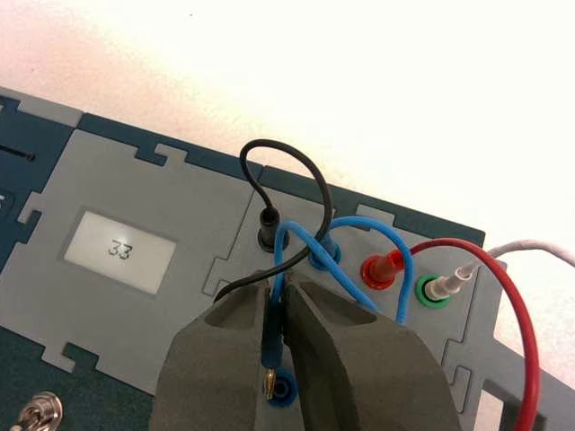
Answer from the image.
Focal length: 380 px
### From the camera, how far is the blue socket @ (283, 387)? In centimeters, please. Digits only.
15.3

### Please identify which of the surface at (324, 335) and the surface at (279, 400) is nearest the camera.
surface at (324, 335)

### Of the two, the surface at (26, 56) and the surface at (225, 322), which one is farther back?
surface at (26, 56)

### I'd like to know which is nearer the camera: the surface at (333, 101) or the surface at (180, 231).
surface at (180, 231)

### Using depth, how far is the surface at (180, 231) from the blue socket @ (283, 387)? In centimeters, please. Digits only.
8.0

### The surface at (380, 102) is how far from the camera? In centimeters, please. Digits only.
29.0

